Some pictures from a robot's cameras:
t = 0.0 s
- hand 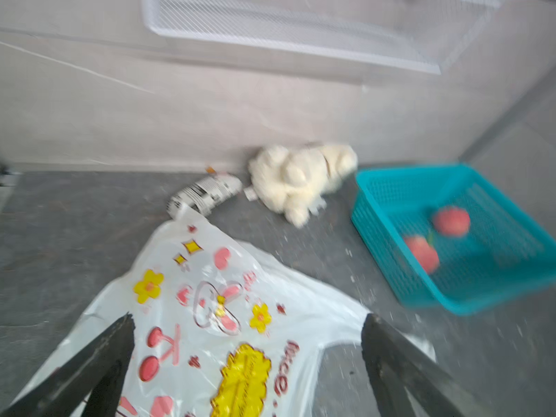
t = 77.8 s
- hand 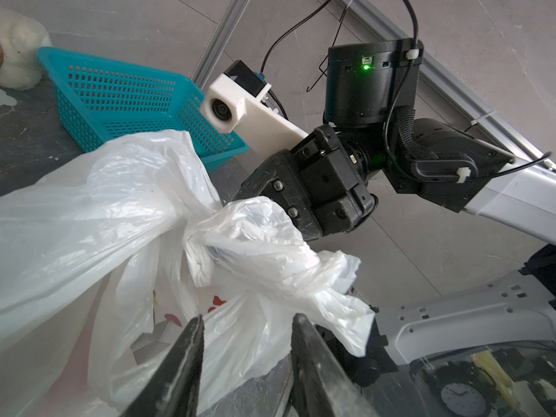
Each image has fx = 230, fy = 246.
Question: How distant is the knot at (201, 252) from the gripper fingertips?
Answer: Roughly 4.6 centimeters.

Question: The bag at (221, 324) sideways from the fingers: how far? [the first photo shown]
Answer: Left by 3.5 centimeters.

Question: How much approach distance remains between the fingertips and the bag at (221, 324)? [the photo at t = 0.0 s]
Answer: Roughly 14.6 centimeters.

